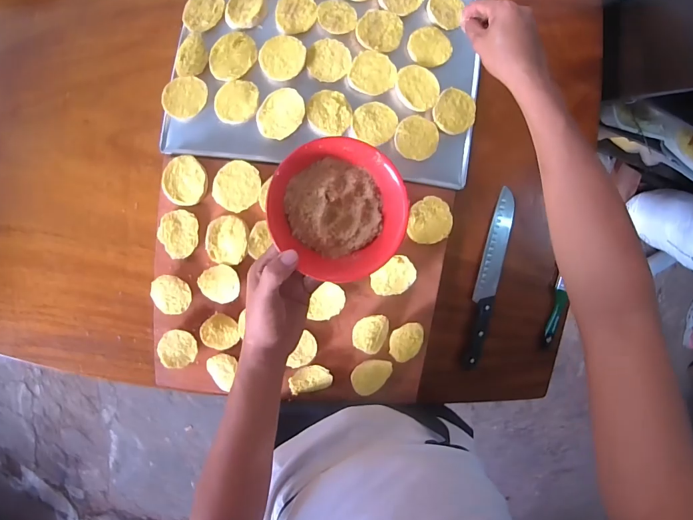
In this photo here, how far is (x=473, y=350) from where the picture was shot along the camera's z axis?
65.9 centimetres

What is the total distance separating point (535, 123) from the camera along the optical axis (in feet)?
1.15

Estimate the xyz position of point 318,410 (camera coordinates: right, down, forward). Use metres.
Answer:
(-0.044, 0.220, 0.573)

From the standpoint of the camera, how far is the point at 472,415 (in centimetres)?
152.8

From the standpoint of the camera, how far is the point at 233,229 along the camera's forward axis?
0.54 metres

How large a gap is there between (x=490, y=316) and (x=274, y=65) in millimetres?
516

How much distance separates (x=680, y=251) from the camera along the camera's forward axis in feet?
4.00

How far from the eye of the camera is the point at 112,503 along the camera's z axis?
145.9 centimetres

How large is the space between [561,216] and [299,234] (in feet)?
0.86

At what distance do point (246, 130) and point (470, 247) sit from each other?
387 mm

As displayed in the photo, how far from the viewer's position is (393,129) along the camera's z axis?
22.02 inches

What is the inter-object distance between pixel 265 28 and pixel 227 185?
0.790 feet

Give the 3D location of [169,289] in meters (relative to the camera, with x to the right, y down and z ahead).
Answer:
(-0.247, 0.040, 0.532)

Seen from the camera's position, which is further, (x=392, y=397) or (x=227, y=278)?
(x=392, y=397)

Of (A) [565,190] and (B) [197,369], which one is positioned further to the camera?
(B) [197,369]

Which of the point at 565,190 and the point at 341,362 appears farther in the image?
the point at 341,362

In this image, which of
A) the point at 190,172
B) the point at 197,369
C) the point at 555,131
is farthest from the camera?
the point at 197,369

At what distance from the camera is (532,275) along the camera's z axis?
64.8 cm

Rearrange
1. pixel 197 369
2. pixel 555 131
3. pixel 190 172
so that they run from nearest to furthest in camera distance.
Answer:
pixel 555 131 < pixel 190 172 < pixel 197 369

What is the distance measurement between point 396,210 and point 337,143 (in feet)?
0.31

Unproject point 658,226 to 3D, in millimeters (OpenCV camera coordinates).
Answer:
(1297, -146, 1347)

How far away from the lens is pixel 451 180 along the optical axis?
59.7cm

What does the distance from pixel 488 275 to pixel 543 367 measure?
24.0 centimetres
